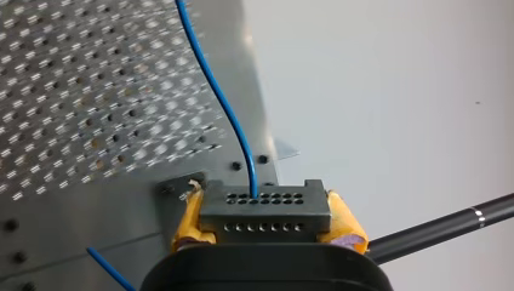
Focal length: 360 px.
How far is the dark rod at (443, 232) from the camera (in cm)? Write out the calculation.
Actual span ≈ 2.8 cm
Edges: (439, 218), (446, 240)
Span in the image = √((446 − 439)² + (240 − 218)²) = 23 px
Depth = focal length × actual span / span in the image = 360 × 2.8 / 23 = 43.8 cm
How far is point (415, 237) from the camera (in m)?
0.461
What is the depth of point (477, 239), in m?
0.479
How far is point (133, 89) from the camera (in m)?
0.355
